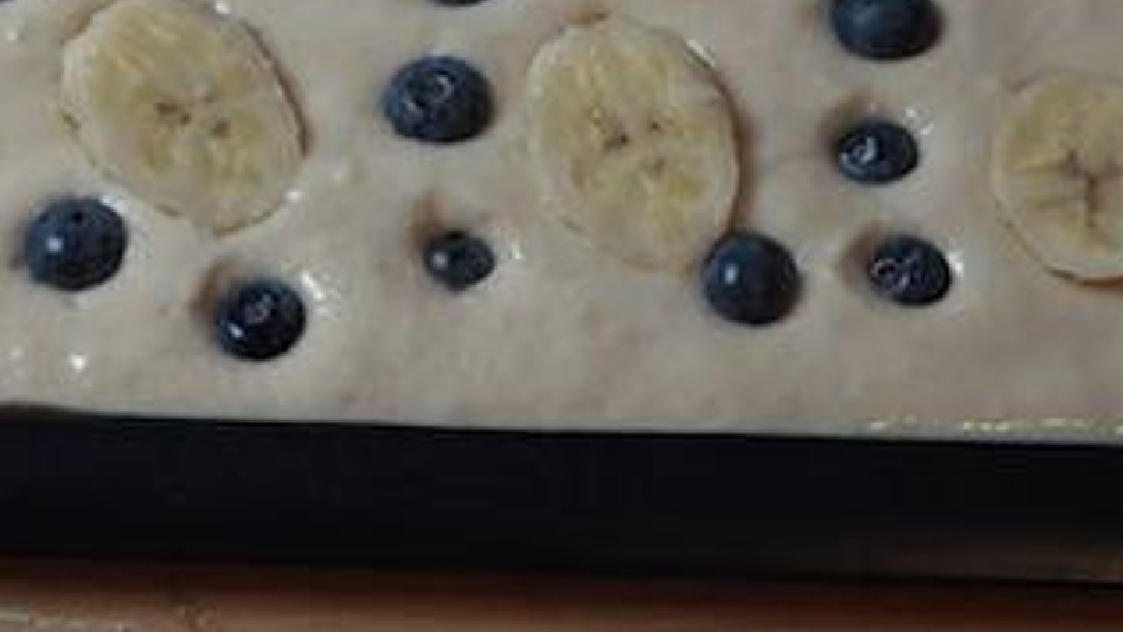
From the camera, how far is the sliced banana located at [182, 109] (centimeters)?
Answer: 62.3 cm, roughly.
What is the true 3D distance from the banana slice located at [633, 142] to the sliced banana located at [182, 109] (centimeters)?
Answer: It comes to 6.2 cm.
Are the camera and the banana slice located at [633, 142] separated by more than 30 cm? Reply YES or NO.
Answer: YES
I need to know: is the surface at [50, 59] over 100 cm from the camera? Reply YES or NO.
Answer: NO
